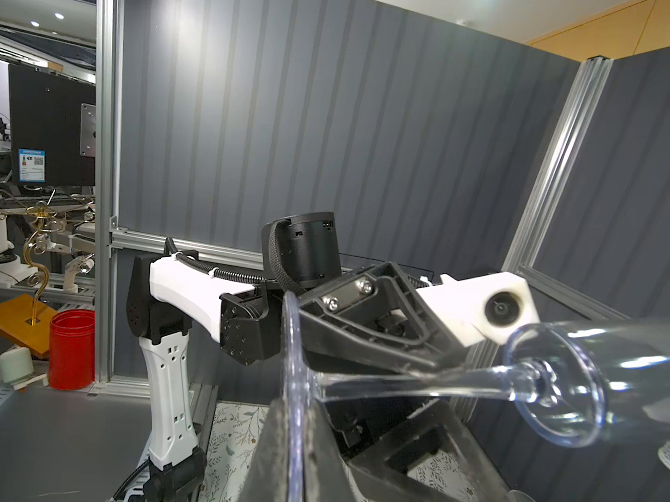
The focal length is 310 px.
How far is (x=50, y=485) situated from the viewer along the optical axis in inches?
19.75

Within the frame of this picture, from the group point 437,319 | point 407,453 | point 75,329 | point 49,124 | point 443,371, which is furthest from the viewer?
point 75,329

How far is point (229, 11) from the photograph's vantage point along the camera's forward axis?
0.58 metres

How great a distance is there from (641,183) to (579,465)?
540mm

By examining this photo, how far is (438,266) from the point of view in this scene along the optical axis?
851 millimetres

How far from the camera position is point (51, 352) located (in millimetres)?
649

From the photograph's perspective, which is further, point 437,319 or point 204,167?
point 204,167

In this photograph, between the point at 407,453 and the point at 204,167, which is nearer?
the point at 407,453

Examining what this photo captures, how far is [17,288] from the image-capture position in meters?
0.86

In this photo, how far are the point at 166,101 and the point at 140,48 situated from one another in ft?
0.33

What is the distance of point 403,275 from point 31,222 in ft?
3.24

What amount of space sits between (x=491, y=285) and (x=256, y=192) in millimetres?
585

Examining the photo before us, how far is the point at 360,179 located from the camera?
0.73 m

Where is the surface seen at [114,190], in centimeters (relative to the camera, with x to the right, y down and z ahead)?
(-49.3, -12.6, 62.2)

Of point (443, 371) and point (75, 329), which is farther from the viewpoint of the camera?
point (75, 329)

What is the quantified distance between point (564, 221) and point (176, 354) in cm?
88.8

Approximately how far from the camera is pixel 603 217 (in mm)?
719

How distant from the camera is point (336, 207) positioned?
0.74 metres

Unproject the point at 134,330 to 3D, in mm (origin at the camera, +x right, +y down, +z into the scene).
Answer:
(-305, 112, 429)

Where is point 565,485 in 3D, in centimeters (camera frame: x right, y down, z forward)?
(47.7, 46.1, 71.8)

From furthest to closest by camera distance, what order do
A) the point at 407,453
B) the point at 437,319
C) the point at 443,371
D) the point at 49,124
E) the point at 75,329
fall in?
the point at 75,329, the point at 49,124, the point at 407,453, the point at 437,319, the point at 443,371

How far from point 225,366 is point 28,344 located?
479 mm

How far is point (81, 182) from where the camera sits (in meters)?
0.67
